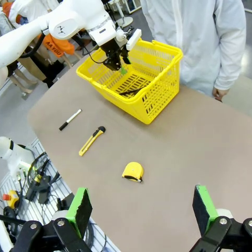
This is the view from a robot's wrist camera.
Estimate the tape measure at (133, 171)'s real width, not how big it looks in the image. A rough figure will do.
6 centimeters

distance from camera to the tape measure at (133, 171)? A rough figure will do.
59 centimeters

